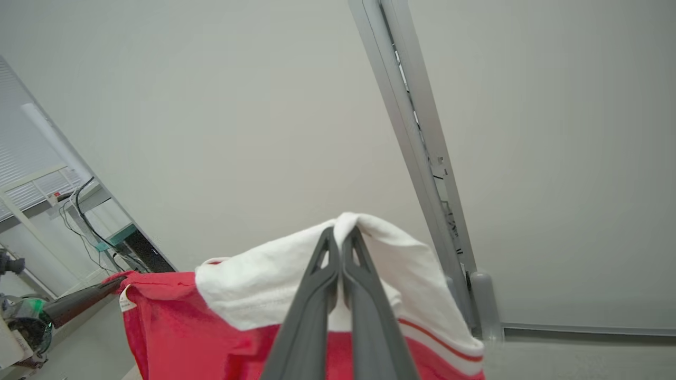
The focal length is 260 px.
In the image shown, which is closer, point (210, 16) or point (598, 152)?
point (598, 152)

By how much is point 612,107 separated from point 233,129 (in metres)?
0.628

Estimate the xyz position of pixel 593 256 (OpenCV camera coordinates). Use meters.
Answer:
(0.410, 0.073, 0.403)

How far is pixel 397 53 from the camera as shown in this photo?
1.253 ft

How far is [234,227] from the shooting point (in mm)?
742

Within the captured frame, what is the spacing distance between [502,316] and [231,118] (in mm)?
708

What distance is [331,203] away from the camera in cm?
55.8

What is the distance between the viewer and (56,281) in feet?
5.950

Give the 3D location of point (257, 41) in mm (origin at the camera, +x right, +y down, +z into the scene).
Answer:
(-139, -297, 450)

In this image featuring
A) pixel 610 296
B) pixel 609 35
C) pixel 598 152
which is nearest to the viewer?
pixel 609 35

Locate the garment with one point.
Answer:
(238, 338)

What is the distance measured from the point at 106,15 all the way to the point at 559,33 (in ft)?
2.441

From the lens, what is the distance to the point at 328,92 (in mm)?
444

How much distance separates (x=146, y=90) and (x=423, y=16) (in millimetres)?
596

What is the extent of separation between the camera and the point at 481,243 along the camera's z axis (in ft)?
1.563

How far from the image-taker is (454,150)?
1.368ft

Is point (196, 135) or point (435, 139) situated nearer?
point (435, 139)

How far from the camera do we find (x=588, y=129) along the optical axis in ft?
1.083
